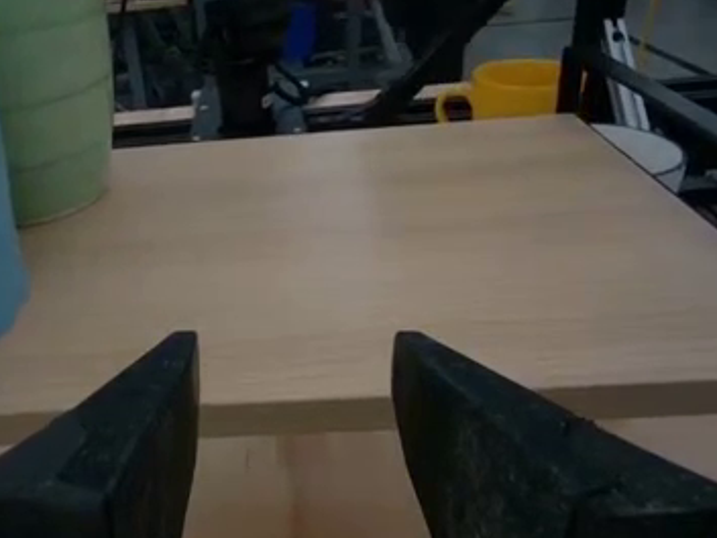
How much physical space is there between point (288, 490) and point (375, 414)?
174mm

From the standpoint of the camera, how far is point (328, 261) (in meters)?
0.230

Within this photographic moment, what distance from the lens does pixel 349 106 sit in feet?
2.657

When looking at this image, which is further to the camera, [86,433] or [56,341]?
[56,341]

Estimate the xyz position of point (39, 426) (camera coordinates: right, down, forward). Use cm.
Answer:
(-8.5, 4.2, 16.5)

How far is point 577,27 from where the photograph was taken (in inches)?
28.02

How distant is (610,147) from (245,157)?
0.165m

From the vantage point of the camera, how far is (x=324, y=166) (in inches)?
12.02

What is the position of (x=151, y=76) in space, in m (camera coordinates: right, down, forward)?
(-0.998, -0.932, 3.053)

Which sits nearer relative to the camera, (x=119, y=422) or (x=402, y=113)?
(x=119, y=422)

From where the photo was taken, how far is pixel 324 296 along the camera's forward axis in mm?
212

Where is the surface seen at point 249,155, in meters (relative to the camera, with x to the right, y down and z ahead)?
(-0.054, -0.055, 0.318)

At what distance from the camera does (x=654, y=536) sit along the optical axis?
0.180ft

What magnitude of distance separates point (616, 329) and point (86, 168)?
0.658 feet

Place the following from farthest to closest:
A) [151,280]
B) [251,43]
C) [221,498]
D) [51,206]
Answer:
[251,43], [221,498], [51,206], [151,280]

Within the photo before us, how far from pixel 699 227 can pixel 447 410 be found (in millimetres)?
195

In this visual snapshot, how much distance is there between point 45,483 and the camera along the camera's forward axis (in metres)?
0.056

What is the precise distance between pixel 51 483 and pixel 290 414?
4.53 inches

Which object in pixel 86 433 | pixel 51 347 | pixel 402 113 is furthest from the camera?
pixel 402 113

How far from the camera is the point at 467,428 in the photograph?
0.083 meters

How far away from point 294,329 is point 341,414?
0.115 feet

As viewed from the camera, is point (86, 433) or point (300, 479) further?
point (300, 479)

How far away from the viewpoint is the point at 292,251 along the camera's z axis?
23.7 cm
